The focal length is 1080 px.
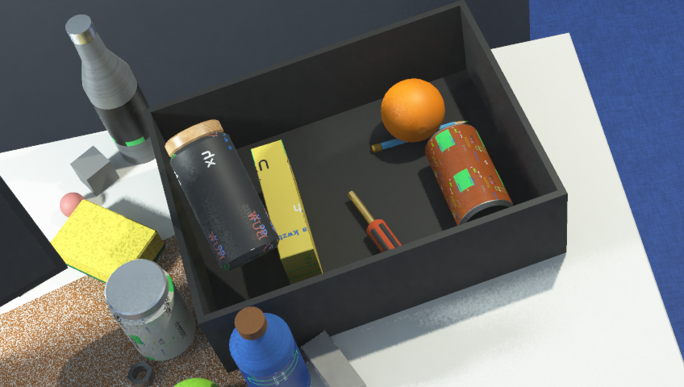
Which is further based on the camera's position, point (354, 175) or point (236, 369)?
point (354, 175)

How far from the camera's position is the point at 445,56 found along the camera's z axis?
1.34m

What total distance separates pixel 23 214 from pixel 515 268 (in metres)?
0.53

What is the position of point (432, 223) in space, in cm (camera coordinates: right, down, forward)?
(10.5, 3.5, 125.6)

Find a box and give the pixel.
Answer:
(286,212)

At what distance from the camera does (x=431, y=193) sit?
127.9cm

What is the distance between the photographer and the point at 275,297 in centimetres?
110.0

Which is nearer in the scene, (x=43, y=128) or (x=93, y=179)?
(x=93, y=179)

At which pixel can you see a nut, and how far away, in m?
(137,370), 1.208 m

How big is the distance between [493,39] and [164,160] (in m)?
0.76

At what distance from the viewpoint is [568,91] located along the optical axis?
1.34 m

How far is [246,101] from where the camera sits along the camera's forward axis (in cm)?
129.8

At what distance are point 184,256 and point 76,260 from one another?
0.19m

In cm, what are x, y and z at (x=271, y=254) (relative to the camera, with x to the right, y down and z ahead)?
(-8.3, 7.1, 126.8)

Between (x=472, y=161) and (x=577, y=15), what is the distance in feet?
3.65

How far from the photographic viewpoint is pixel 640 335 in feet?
3.75

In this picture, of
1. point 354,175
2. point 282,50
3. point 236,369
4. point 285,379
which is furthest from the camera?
point 282,50

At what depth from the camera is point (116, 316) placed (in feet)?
3.76

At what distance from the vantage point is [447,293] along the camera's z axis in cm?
120.3
